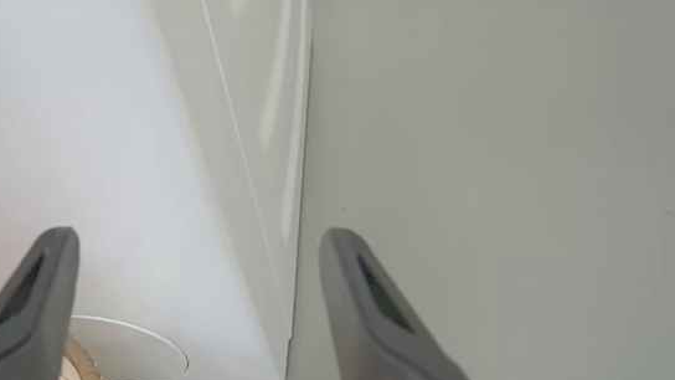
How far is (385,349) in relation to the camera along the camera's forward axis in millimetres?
83

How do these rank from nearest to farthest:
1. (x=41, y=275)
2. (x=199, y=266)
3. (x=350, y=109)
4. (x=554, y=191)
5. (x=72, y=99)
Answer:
(x=41, y=275), (x=72, y=99), (x=199, y=266), (x=554, y=191), (x=350, y=109)

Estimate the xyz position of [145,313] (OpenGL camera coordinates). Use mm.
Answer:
(-111, -73, -341)

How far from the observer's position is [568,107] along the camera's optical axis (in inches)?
24.82

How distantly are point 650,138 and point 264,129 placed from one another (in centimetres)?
37.9

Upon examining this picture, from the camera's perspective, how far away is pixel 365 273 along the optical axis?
9.8 cm

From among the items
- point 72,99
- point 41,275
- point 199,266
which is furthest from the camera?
point 199,266

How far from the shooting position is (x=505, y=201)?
563 mm

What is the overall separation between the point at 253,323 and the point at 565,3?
0.557 m

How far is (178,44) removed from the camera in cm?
20.9

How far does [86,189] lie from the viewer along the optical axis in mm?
251

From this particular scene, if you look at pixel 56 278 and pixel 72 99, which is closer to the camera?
pixel 56 278

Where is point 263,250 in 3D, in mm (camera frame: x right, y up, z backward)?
(-43, -36, -357)

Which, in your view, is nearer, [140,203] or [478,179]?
[140,203]

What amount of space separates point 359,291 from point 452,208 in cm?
47.7

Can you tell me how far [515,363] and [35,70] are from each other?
39.1 centimetres

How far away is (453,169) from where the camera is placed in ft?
1.934

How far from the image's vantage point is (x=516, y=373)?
465 mm

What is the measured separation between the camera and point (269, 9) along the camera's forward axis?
0.404 metres

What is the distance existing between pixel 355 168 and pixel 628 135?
9.14 inches

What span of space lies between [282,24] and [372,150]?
0.604ft

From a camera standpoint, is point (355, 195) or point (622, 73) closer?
point (355, 195)

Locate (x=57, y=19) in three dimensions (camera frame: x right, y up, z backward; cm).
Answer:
(-9.0, 5.6, -18.4)
